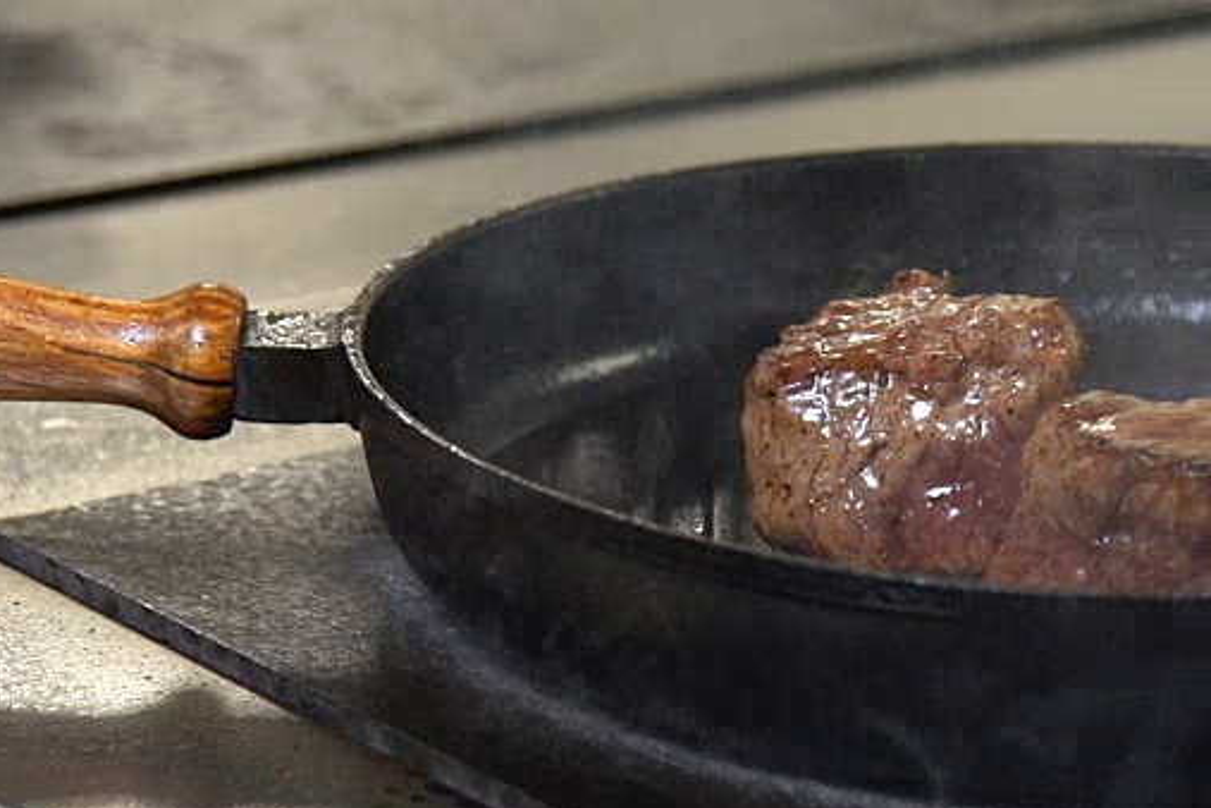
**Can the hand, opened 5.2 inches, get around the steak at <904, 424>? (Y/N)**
Y

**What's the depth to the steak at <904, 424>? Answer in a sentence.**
I'd estimate 35.9 inches.

